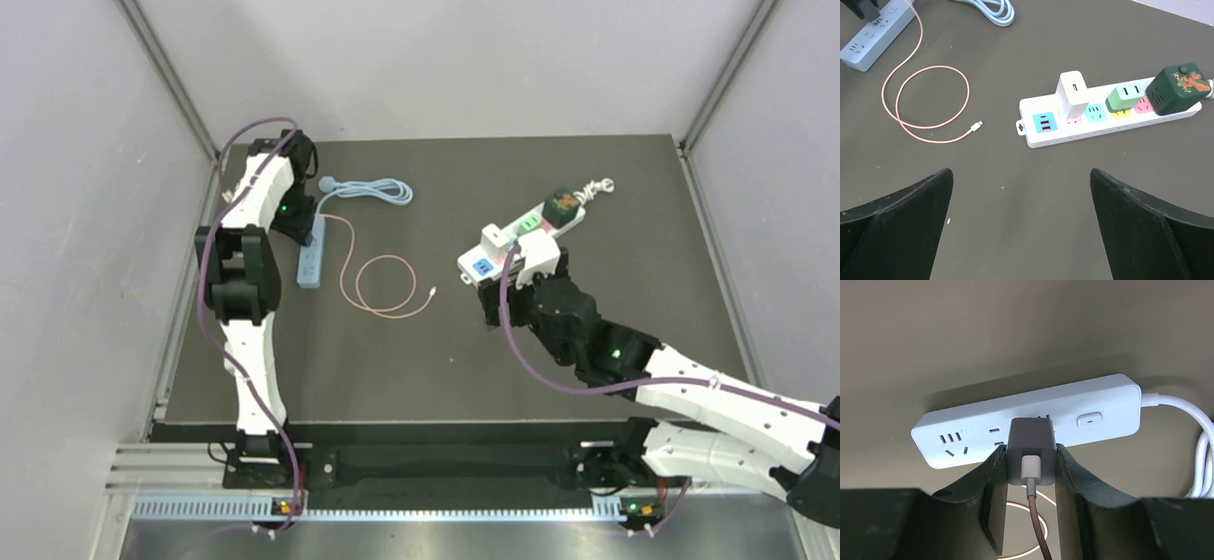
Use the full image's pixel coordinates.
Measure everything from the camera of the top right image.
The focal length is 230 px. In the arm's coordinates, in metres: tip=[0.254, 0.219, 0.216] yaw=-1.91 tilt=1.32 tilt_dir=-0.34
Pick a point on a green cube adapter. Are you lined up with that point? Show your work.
Green cube adapter: at (1180, 88)
Spot straight below the gripper: (1019, 215)
Gap right in the image ≈ 0.226 m
Gap up in the image ≈ 0.164 m
Image right, in the arm's axes = (cos(yaw), sin(yaw)) = (cos(-1.91), sin(-1.91)) = (-0.333, -0.943)
Image up, in the arm's axes = (-sin(yaw), cos(yaw)) = (0.943, -0.333)
Move = gap right × image right + gap up × image up = 0.226 × (-0.333, -0.943) + 0.164 × (0.943, -0.333) = (0.079, -0.268) m
New position = tip + move = (0.254, 0.219) + (0.079, -0.268) = (0.333, -0.049) m
Distance to move = √(0.079² + (-0.268)²) = 0.279 m
Lined up (within 0.02 m)? 0.279 ≥ 0.02, so no
